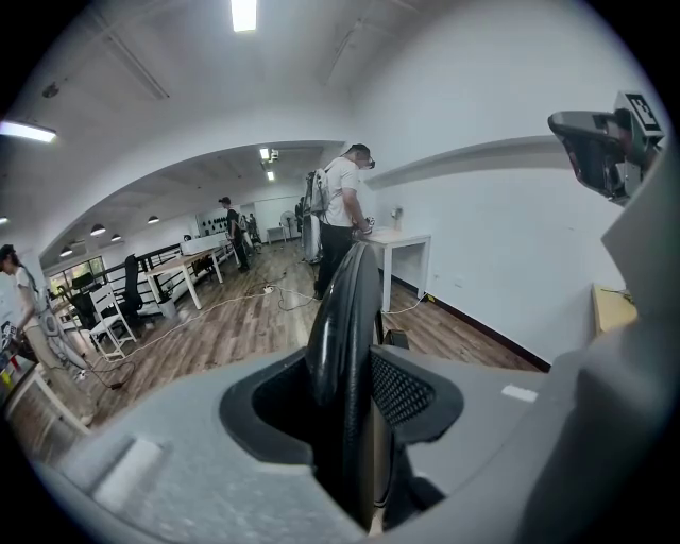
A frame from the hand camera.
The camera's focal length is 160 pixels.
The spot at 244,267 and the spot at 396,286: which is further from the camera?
the spot at 244,267

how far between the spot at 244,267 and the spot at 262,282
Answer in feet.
4.5 feet

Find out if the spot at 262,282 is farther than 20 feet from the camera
nope

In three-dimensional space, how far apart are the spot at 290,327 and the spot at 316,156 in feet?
17.2 feet

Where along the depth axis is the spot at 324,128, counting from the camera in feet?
6.5 feet

